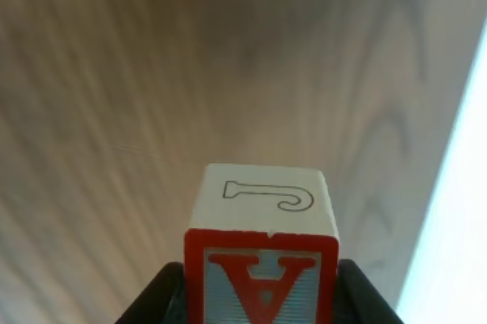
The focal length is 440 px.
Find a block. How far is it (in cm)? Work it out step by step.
Position in the image: (261, 235)
Opposite edges: (185, 256), (336, 263)
Apparent size = √((336 − 185)² + (263 − 256)²) = 151 px
Real size ≈ 2.9 cm
Distance = focal length × real size ÷ apparent size = 440 × 2.9 ÷ 151 = 8.5 cm
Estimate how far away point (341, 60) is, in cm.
22.0
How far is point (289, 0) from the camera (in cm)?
17.5
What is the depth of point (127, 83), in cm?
15.0
